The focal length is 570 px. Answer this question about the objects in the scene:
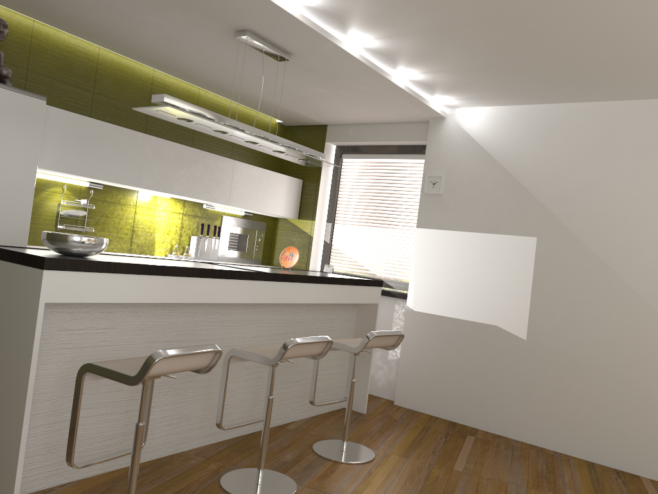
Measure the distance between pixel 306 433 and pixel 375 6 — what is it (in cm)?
288

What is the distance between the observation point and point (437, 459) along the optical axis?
3902 millimetres

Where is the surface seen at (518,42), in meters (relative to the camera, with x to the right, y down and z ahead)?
(1.18, -1.27, 3.53)

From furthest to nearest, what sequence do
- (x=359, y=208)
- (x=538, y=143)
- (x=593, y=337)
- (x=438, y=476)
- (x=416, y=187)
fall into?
(x=359, y=208) → (x=416, y=187) → (x=538, y=143) → (x=593, y=337) → (x=438, y=476)

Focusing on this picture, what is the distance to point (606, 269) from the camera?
4.34 meters

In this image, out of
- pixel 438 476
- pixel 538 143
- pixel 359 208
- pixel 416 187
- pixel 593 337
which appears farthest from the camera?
pixel 359 208

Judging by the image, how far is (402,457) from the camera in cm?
386

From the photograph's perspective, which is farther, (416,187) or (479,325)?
(416,187)

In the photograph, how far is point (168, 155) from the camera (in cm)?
472

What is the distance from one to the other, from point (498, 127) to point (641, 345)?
207 centimetres

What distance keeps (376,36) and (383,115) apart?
1.67 m

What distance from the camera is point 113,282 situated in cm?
272

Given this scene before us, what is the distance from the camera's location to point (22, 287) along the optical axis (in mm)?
2526

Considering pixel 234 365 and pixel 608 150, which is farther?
pixel 608 150

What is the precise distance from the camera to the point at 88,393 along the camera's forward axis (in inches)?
114

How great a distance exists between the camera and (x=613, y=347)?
14.0ft

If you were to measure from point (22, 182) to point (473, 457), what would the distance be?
11.7ft

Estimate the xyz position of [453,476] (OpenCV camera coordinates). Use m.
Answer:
(0.80, 1.46, 3.63)

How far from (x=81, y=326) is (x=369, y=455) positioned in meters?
2.03

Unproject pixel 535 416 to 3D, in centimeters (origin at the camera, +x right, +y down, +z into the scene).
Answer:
(165, 135, 455)

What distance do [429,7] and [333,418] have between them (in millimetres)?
3085

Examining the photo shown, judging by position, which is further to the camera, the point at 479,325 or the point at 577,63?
the point at 479,325

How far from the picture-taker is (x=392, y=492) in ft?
10.7
